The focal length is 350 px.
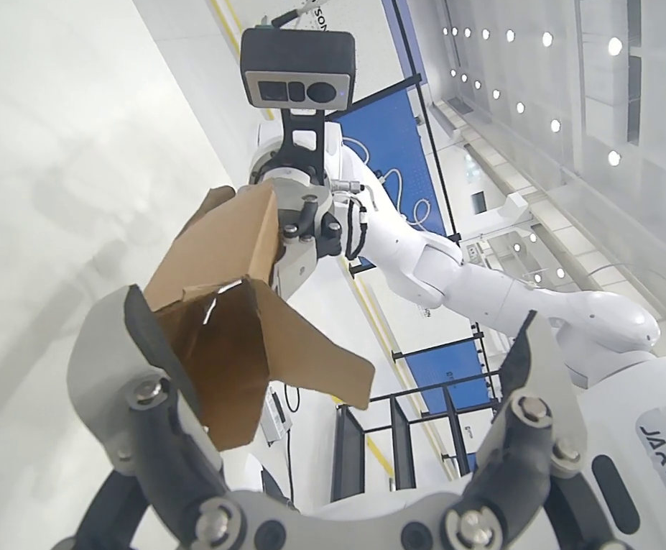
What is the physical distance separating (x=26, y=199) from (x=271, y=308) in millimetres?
271

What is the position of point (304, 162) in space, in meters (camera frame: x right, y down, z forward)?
(-0.024, -0.096, 0.301)

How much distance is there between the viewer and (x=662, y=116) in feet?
11.09

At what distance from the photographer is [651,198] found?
149.04 inches

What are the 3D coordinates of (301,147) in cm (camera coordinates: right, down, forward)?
(-2.6, -10.7, 29.5)

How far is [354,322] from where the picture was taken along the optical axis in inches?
126.80

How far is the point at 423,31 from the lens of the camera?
6.01 m

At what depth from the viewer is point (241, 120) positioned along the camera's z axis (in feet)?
7.59

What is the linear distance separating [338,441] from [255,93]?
86.97 inches

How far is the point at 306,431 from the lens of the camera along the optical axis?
1.82 meters

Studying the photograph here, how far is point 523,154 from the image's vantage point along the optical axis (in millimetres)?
5737

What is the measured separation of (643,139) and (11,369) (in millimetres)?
5327

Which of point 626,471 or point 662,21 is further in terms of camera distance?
point 662,21

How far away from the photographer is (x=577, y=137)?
4.53 meters

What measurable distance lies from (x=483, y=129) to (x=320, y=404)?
19.755ft

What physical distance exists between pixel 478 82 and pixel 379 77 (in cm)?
473.2

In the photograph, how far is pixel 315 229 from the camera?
0.782 feet

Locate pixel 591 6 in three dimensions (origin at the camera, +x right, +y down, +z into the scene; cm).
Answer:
(292.8, -305.9, 369.4)

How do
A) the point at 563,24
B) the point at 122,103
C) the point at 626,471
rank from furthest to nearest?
the point at 563,24 > the point at 122,103 > the point at 626,471

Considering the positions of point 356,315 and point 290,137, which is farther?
point 356,315

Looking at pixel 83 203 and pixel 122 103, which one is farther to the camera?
pixel 122 103

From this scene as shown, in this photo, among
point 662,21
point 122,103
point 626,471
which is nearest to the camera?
point 626,471

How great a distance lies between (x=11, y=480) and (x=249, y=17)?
9.894 feet
